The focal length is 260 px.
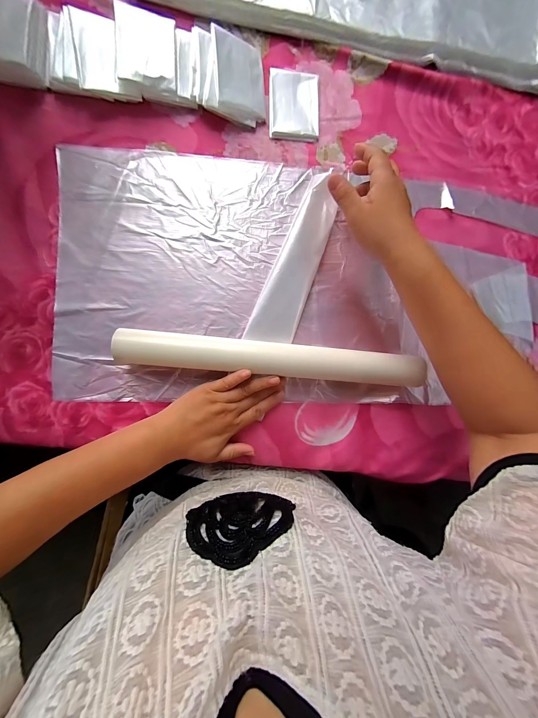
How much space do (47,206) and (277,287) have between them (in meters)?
0.287

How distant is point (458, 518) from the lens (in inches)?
8.66

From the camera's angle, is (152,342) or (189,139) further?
(189,139)

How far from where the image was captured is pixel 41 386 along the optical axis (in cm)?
30.5

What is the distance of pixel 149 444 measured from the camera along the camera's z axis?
10.30 inches

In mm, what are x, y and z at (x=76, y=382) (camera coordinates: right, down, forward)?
(-229, 28, 307)

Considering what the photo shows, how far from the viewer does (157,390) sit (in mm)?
317

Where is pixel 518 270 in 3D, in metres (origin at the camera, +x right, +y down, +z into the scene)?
(0.344, -0.121, 0.355)

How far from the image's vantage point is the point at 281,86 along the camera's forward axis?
33.0 cm

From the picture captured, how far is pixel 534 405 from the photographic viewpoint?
0.679ft

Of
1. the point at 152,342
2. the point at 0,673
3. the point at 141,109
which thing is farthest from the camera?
the point at 141,109

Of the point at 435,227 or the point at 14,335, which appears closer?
the point at 14,335

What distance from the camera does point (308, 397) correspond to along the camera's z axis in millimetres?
334

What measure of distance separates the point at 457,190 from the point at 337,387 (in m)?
0.316

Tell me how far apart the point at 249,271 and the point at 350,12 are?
0.358 m

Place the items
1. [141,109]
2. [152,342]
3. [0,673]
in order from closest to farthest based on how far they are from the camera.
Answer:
[0,673] < [152,342] < [141,109]

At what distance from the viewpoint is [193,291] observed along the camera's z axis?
32.3 centimetres

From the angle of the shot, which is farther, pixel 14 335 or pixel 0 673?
pixel 14 335

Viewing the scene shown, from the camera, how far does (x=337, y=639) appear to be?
6.35 inches

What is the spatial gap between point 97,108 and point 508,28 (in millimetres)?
550

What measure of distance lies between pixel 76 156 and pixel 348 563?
51.0 cm

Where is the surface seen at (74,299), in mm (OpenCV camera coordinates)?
(-235, -72, 311)

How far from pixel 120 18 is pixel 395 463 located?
62.3 cm
